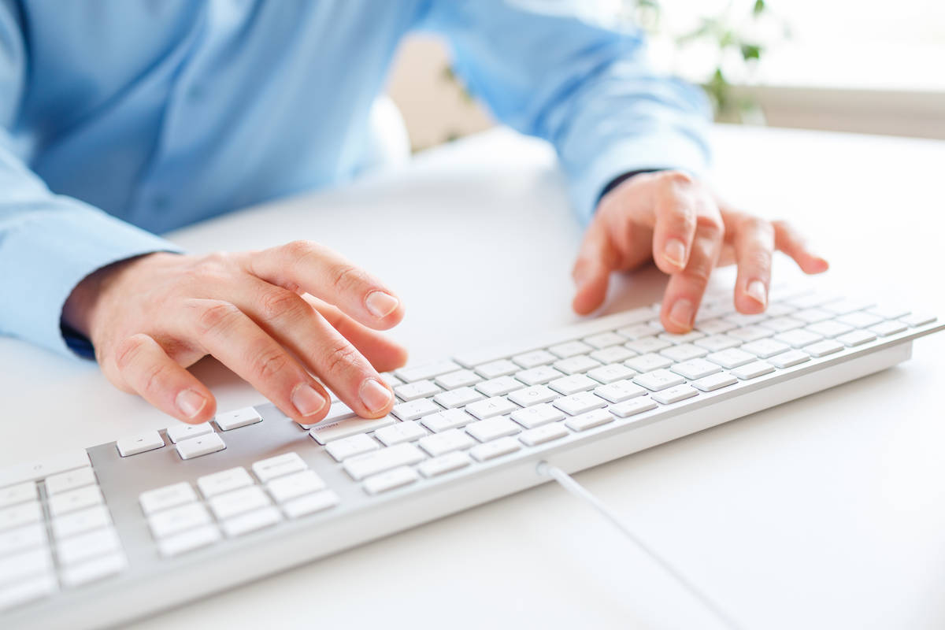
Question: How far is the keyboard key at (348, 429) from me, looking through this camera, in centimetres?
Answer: 43.3 cm

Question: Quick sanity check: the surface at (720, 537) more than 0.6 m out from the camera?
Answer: no

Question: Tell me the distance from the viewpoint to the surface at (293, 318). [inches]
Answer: 19.1 in

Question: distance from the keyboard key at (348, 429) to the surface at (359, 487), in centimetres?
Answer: 4.6 cm

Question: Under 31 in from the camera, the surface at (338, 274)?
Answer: yes

